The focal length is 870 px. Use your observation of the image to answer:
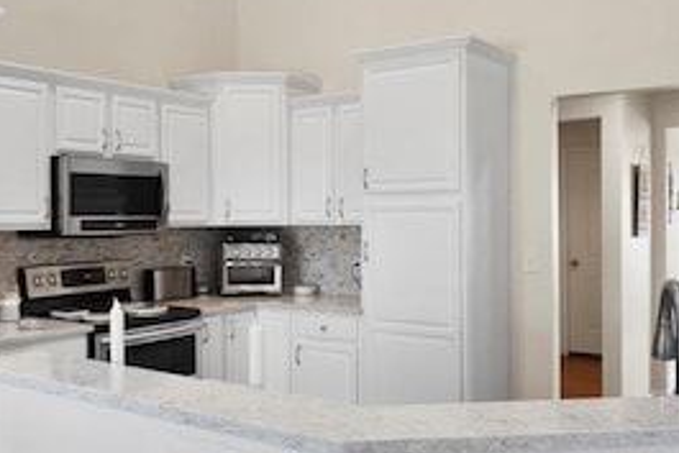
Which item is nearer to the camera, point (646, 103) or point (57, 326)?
point (57, 326)

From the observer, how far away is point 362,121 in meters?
4.81

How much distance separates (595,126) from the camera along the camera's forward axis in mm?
8033

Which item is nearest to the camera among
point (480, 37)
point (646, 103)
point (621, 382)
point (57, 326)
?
point (57, 326)

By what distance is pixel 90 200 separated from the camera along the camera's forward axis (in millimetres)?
4408

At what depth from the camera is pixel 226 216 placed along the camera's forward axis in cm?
526

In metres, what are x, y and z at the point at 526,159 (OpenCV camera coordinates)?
(0.97, -0.35, 4.75)

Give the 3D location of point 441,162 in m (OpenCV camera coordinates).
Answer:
(0.49, -0.32, 4.41)

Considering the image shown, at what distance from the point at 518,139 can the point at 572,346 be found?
13.4 feet

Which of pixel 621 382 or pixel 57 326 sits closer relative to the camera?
pixel 57 326

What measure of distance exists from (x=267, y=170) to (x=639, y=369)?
3038 millimetres

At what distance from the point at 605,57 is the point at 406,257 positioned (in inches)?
55.1

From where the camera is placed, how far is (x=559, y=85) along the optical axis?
466 centimetres

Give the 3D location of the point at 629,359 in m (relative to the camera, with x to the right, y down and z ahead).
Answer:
(1.94, 0.91, 6.21)

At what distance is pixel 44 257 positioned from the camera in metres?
4.54

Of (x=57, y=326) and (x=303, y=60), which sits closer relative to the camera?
(x=57, y=326)

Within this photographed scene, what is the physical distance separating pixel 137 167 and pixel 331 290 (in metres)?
1.53

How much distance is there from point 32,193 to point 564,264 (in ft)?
18.4

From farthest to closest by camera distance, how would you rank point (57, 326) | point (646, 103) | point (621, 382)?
point (646, 103) > point (621, 382) > point (57, 326)

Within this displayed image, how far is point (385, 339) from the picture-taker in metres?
4.60

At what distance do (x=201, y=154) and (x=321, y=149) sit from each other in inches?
28.4

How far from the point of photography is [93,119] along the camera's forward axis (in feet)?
14.6

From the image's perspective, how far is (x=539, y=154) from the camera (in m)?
4.73
